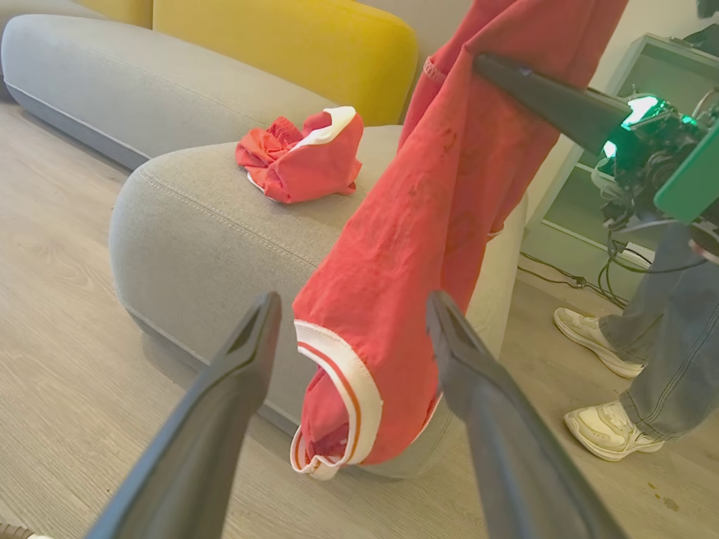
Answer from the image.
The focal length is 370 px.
Query: Which is nearer in depth, the red garment at (426, 225) or pixel (294, 73)?
Result: the red garment at (426, 225)
Query: From where the camera is, is pixel (51, 473) the more distant one compared to pixel (652, 51)?
Result: nope
Query: Depth of pixel (282, 460) from the viewer? A rough figure will do.
Result: 0.57 m
Query: Estimate depth: pixel (577, 95). A rough figure will do.
Result: 0.17 m
Query: Is it the case that pixel (664, 425) is closer to the camera than pixel (547, 221)?
Result: yep
Query: Pixel (547, 221) is how far from the red garment at (426, 225)? A rough figure will do.
Result: 1.56 m
